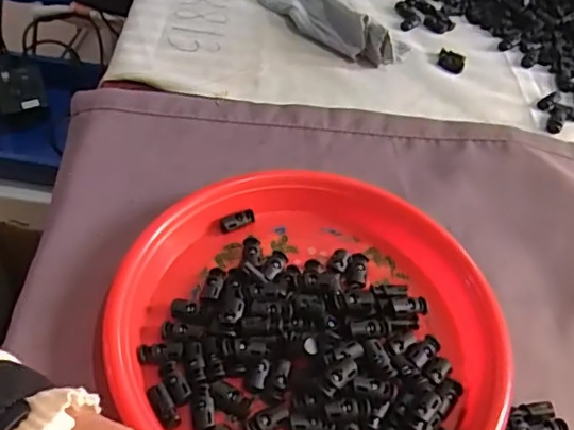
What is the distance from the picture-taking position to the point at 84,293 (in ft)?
1.403

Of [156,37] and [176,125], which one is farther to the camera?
[156,37]

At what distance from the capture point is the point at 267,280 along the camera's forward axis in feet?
1.377

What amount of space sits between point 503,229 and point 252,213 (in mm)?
207

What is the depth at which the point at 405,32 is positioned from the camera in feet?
2.204

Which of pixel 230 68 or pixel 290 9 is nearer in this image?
pixel 230 68

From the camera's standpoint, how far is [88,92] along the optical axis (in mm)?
546

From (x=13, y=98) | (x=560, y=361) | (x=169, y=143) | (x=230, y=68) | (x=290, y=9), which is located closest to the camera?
(x=560, y=361)

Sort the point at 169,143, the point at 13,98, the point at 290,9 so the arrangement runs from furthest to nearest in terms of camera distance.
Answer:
1. the point at 13,98
2. the point at 290,9
3. the point at 169,143

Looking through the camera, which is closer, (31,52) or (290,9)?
(290,9)

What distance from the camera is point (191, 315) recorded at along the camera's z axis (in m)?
0.402

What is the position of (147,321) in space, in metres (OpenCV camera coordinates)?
(-0.097, 0.074, 0.412)

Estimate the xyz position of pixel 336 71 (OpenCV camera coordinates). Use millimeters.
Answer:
(52, -151, 620)

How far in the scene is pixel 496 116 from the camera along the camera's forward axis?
0.592 metres

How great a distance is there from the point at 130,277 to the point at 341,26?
37.4 centimetres

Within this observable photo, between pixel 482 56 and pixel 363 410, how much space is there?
454mm

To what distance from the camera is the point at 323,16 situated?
2.169 feet

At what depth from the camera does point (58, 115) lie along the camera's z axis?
3.067 ft

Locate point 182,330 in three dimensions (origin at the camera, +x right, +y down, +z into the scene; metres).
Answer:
(-0.070, 0.077, 0.395)

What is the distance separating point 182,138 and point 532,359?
1.079ft

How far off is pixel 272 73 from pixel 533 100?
269 mm

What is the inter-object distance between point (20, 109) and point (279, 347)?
2.408 ft

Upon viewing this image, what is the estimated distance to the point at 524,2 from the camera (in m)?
0.705
